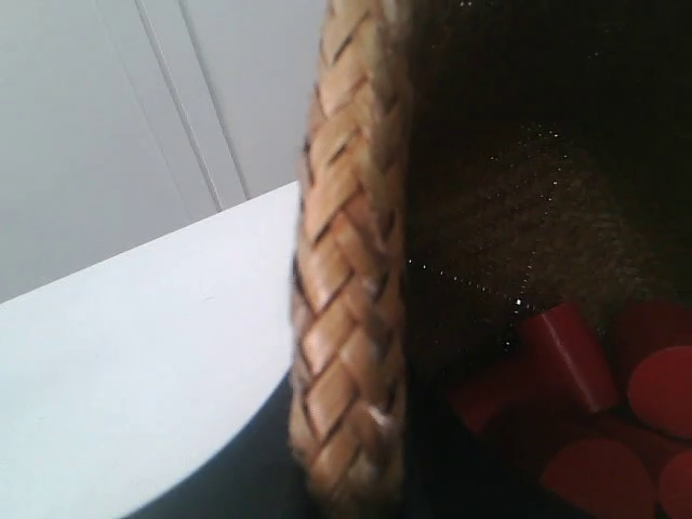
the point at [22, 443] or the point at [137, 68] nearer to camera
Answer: point at [22, 443]
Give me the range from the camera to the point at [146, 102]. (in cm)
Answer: 57.9
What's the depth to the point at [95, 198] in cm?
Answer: 60.4
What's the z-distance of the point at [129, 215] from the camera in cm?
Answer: 63.1
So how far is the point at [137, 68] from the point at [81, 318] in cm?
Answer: 26.4
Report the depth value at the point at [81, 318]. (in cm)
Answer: 54.8
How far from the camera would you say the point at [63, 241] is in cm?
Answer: 61.1
